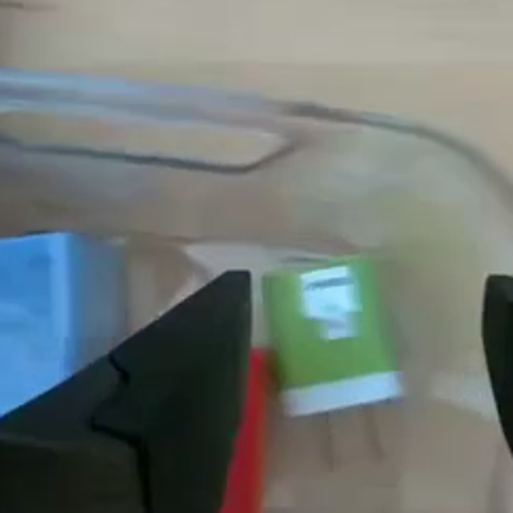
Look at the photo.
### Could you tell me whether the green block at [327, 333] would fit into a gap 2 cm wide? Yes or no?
no

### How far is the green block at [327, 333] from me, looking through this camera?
around 17.9 cm

